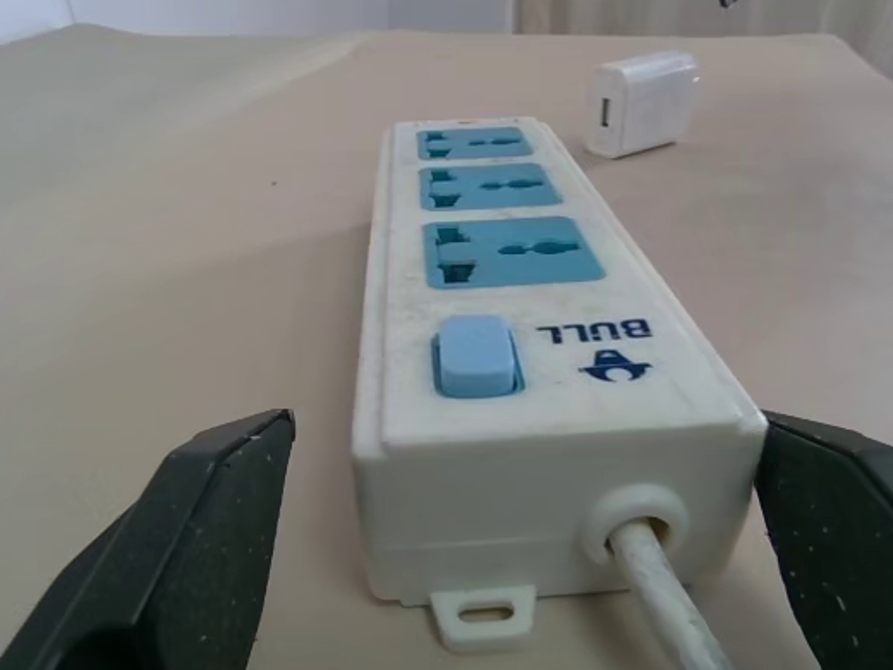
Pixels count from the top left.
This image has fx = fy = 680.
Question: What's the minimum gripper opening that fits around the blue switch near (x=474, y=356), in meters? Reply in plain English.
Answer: The width of the blue switch near (x=474, y=356) is 0.012m.

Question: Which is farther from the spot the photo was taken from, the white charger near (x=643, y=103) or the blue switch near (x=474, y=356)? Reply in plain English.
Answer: Between the white charger near (x=643, y=103) and the blue switch near (x=474, y=356), the one lying at greater depth is the white charger.

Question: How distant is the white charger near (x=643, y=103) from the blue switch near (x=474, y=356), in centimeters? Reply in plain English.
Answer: The Euclidean distance from the blue switch near (x=474, y=356) to the white charger near (x=643, y=103) measures 22.1cm.

